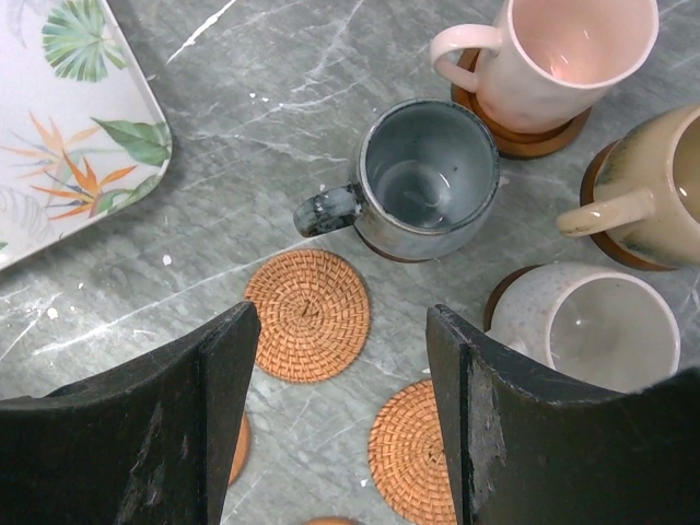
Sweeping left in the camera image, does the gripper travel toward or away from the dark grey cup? away from
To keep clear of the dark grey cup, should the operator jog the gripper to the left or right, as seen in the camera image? left
